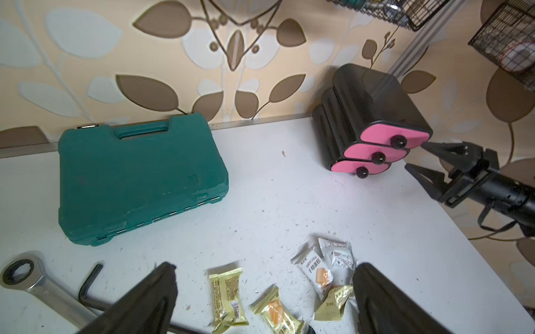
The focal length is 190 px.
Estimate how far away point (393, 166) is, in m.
0.615
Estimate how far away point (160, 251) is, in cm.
31.1
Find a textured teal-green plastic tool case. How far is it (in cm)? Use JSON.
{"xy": [139, 179], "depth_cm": 30.7}
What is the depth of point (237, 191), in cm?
40.7
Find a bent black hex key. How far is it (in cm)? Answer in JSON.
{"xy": [86, 286], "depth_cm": 26.0}
